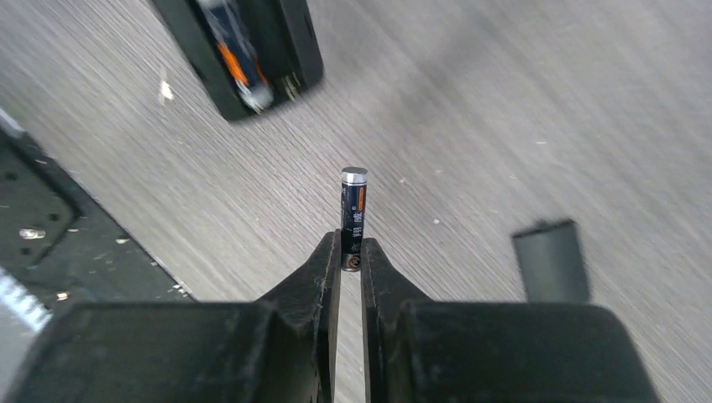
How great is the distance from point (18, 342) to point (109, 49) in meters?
0.254

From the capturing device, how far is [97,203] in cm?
26.4

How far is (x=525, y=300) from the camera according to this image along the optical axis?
0.785 feet

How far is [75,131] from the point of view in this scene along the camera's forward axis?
253 millimetres

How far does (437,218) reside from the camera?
0.234 meters

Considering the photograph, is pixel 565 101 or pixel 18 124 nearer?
pixel 565 101

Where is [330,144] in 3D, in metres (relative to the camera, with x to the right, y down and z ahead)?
(-0.018, -0.037, 0.232)

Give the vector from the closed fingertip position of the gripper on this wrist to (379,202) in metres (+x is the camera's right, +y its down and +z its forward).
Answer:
(0.017, -0.017, 0.087)

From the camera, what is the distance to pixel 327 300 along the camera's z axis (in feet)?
0.270

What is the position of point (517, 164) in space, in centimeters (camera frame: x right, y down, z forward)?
(9.7, -2.4, 22.1)

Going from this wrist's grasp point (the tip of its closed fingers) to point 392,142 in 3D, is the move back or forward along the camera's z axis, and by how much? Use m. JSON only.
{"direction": "forward", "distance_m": 0.078}

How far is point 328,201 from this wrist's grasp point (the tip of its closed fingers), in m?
0.094

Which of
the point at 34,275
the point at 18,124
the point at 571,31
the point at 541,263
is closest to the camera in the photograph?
the point at 571,31

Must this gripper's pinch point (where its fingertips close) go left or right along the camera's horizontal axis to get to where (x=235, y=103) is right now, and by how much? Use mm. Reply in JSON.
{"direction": "left", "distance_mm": 35}

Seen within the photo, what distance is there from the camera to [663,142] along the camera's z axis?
20.8 centimetres

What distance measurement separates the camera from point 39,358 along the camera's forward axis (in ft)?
0.102

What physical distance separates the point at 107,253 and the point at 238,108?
22.8cm

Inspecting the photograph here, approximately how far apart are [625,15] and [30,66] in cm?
37.4

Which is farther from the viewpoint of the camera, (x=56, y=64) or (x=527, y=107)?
(x=56, y=64)

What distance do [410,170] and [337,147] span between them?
48mm

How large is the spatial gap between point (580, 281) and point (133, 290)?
12.42 inches

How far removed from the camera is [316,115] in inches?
9.02

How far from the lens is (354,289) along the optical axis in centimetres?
25.3

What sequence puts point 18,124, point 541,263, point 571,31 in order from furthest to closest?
point 18,124 > point 541,263 > point 571,31

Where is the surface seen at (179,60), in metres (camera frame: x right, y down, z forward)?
(-0.115, -0.092, 0.232)

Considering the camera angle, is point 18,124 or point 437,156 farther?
point 18,124

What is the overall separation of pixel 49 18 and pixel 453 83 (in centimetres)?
26.6
